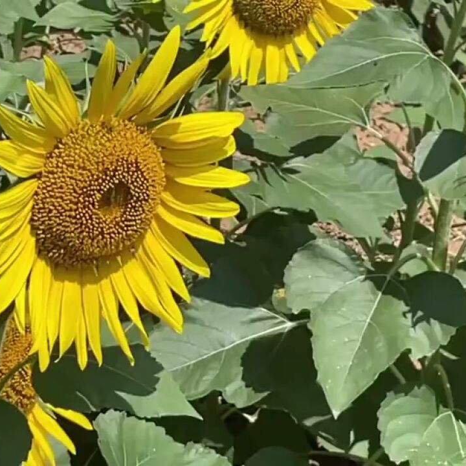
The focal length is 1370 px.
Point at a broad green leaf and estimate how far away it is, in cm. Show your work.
Location: (384, 64)
Edges: (321, 47), (461, 90)
Size in pixels = sqrt((461 - 321)^2 + (90 - 47)^2) = 146 px
Physical size ≈ 12.3 cm
Distance from the camera = focal length * physical size / size in pixels = 1370 * 12.3 / 146 = 115.4 cm
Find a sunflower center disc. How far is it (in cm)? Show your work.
Location: (96, 192)
Edges: (52, 260), (141, 127)
Size in pixels = sqrt((141 - 52)^2 + (260 - 127)^2) = 160 px
Physical size ≈ 10.7 cm
Distance from the camera = focal length * physical size / size in pixels = 1370 * 10.7 / 160 = 91.6 cm
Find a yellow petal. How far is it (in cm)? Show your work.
Location: (207, 176)
Edges: (165, 171), (250, 180)
Size in pixels = sqrt((250 - 165)^2 + (180 - 171)^2) = 85 px
Physical size ≈ 5.9 cm
Distance from the camera = focal length * physical size / size in pixels = 1370 * 5.9 / 85 = 95.1 cm
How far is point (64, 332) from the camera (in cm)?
92.5
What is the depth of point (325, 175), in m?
1.277
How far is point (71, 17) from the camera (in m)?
1.289
